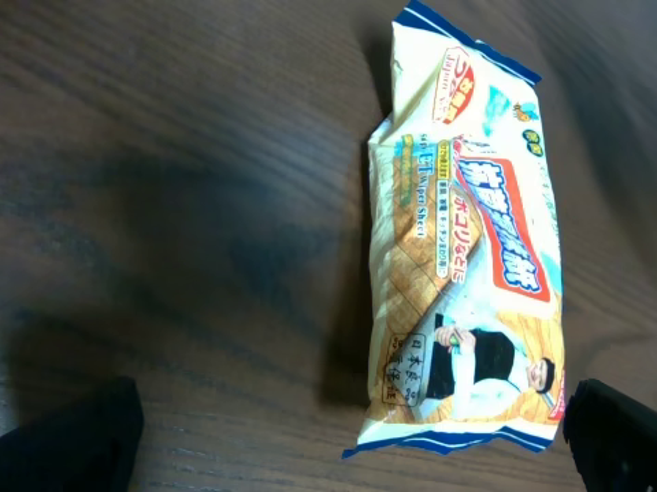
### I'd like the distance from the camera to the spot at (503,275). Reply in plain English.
The spot at (503,275) sits 0.184 m from the camera.

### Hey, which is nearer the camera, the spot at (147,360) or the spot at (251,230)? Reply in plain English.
Measured from the camera, the closer of the spot at (147,360) and the spot at (251,230) is the spot at (147,360).

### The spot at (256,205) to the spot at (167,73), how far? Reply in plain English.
The estimated distance from the spot at (167,73) to the spot at (256,205) is 0.067 m.

